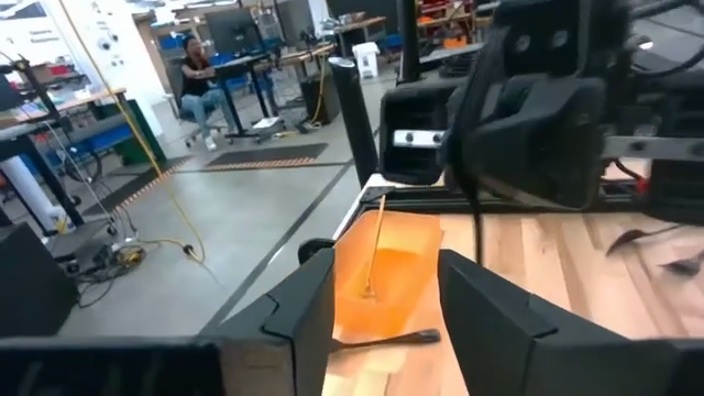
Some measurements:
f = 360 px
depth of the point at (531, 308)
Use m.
0.07 m

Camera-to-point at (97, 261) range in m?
2.47 m

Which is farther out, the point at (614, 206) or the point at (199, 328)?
the point at (199, 328)

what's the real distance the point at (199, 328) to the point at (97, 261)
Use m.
1.28 m

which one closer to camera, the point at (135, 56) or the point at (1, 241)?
the point at (1, 241)

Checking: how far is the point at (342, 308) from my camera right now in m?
0.44 m

